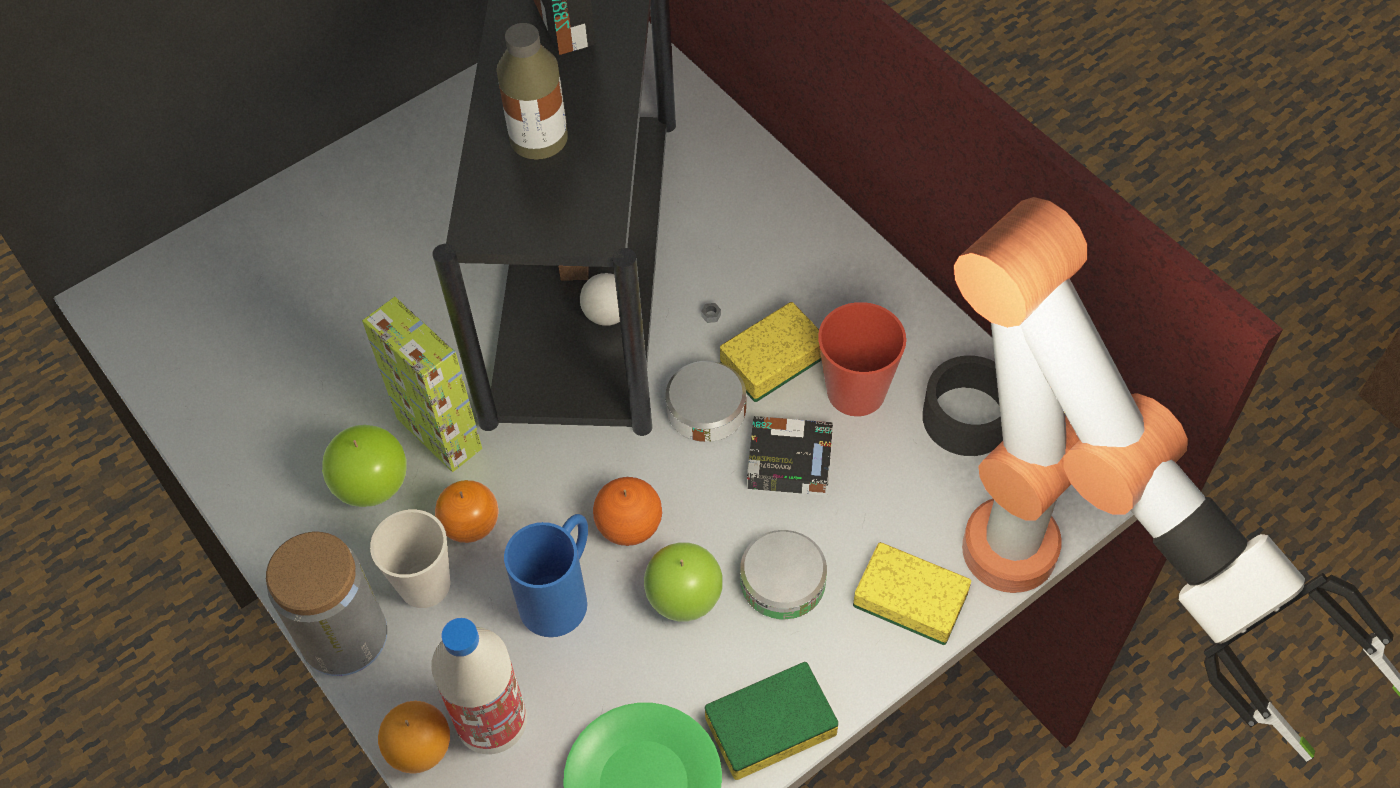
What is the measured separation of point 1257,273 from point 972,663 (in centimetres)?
92.8

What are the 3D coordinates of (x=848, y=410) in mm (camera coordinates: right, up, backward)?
(157, -17, -1649)

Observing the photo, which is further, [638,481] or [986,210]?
[986,210]

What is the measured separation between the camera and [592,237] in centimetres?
142.3

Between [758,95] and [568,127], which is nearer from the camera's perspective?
[568,127]

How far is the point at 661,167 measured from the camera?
1.83 meters

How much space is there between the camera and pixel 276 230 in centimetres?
181.4

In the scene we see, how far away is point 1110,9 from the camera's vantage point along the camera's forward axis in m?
3.12

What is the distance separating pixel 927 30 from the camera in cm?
310.2

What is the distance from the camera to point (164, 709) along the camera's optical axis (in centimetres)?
236.9

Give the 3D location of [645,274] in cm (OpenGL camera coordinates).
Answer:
(-6.1, 13.4, -174.8)

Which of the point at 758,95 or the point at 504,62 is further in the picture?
the point at 758,95

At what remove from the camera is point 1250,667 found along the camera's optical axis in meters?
2.36

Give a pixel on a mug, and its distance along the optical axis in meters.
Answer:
(546, 564), 1.540 meters

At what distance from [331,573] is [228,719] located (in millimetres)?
1078

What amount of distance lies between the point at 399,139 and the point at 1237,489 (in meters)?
1.47

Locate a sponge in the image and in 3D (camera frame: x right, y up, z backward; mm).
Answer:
(773, 351), at (78, 45, -1663)

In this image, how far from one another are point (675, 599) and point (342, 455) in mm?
367

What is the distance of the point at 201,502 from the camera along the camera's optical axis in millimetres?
1621
